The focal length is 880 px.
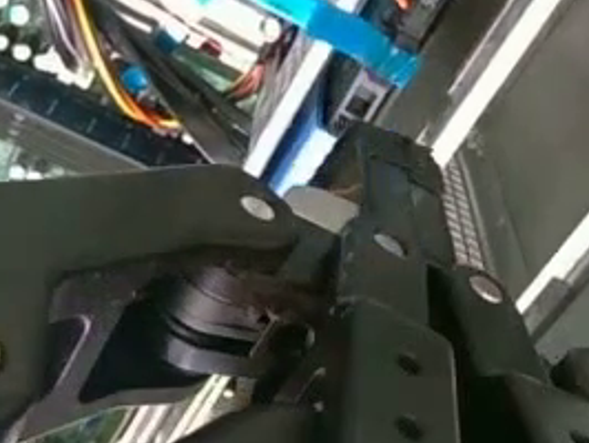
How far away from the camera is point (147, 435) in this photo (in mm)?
368

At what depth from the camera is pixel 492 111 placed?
0.382m

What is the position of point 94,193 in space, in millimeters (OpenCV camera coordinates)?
(-22, -3, 98)

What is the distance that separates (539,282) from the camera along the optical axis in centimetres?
22.8

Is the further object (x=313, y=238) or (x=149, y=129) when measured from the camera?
(x=149, y=129)

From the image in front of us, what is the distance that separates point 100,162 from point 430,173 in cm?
24.2

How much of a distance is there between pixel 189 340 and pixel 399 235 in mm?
39

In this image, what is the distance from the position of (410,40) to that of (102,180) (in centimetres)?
12.0

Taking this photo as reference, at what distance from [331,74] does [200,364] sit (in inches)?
5.12

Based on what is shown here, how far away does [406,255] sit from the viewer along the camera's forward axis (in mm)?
126

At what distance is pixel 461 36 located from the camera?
0.689ft

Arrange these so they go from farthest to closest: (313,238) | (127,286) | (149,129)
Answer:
(149,129), (313,238), (127,286)

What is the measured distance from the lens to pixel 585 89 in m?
0.301

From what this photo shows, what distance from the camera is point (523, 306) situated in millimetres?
231

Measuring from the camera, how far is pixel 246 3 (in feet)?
1.197

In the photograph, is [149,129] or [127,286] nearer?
[127,286]

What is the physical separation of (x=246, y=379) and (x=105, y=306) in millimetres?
24

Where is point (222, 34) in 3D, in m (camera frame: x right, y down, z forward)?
(-0.029, -0.077, 0.365)

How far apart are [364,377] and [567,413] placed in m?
0.028

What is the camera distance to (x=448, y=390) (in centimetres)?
8.8

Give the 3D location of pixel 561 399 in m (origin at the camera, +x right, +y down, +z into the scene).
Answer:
(0.031, 0.020, 0.100)

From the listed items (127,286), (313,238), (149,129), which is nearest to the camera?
(127,286)
